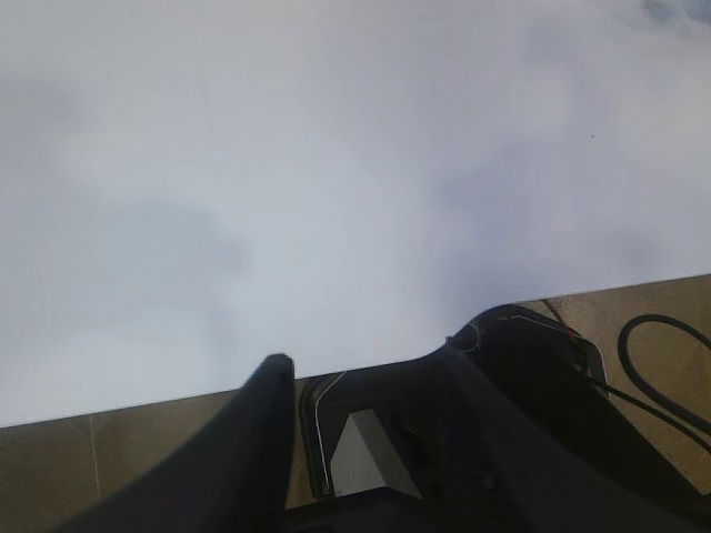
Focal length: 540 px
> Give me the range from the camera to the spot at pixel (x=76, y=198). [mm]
317
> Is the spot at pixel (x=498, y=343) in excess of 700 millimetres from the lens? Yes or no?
yes
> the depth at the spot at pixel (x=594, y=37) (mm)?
367
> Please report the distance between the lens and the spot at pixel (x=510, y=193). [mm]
353
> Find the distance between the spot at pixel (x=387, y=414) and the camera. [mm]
968
